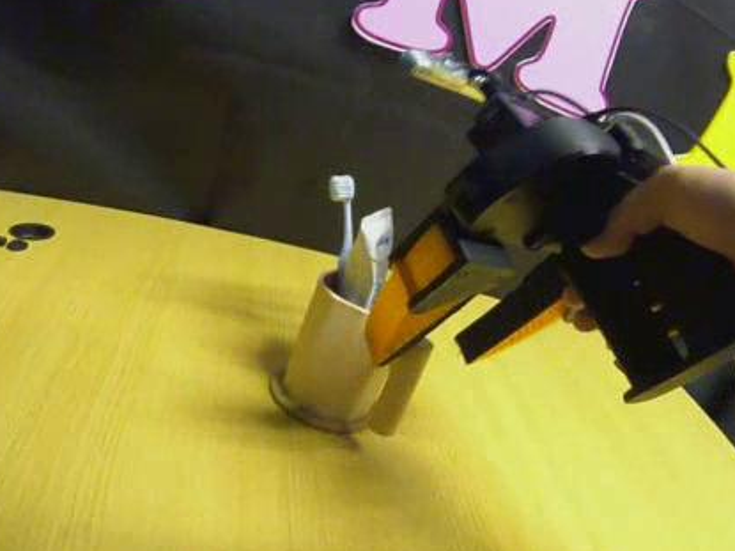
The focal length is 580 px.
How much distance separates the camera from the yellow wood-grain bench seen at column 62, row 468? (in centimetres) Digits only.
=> 28.0
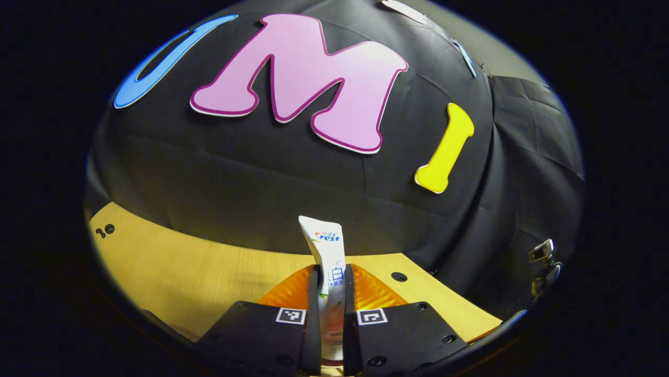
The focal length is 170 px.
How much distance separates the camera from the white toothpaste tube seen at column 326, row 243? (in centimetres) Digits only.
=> 13.4
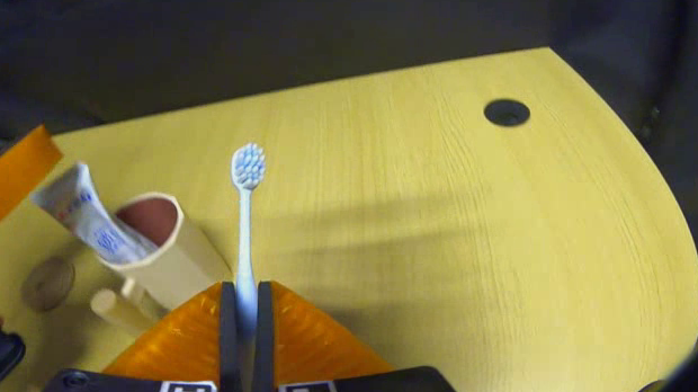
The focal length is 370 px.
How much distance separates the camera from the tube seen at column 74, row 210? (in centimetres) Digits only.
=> 18.8
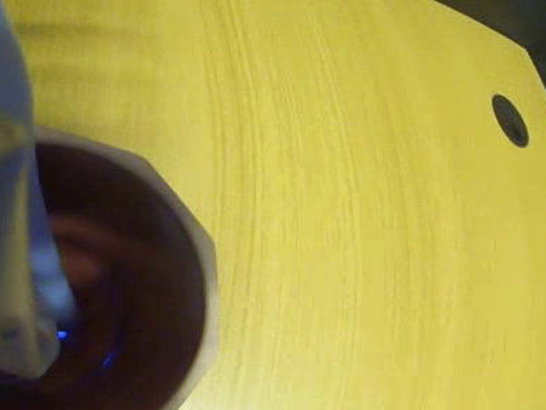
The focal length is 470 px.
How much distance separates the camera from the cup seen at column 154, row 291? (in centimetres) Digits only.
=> 11.4
